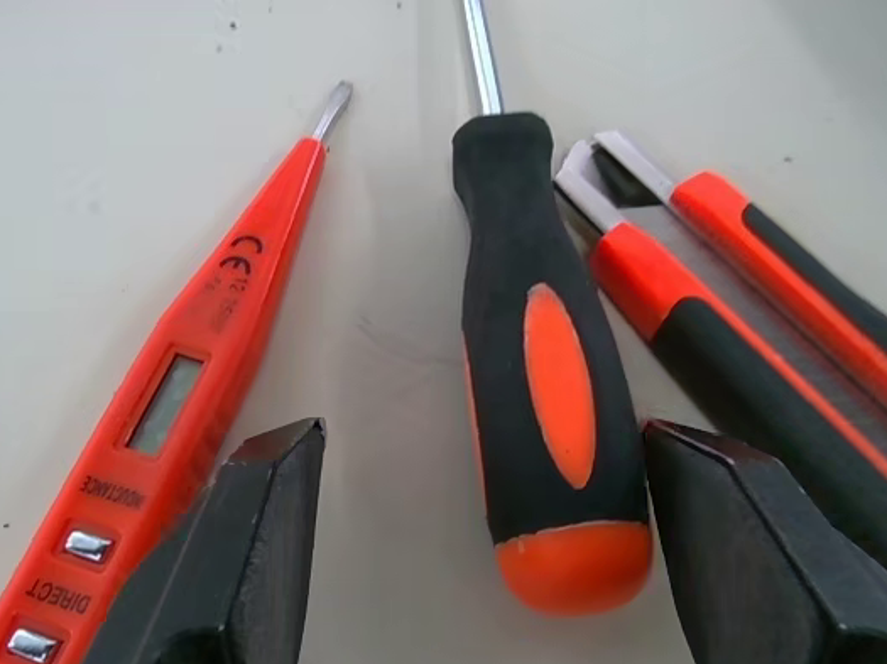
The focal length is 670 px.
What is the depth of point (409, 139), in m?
0.138
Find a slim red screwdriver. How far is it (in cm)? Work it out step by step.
Position in the image: (169, 416)
Opposite edges: (130, 367), (229, 425)
Span in pixels = √((229 − 130)² + (425 − 367)²) = 115 px
Actual span ≈ 1.8 cm
Distance = focal length × actual span ÷ span in pixels = 670 × 1.8 ÷ 115 = 10.5 cm
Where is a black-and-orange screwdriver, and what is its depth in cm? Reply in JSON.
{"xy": [548, 387], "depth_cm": 9.5}
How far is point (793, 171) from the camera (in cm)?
13.3
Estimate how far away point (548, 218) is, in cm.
10.8
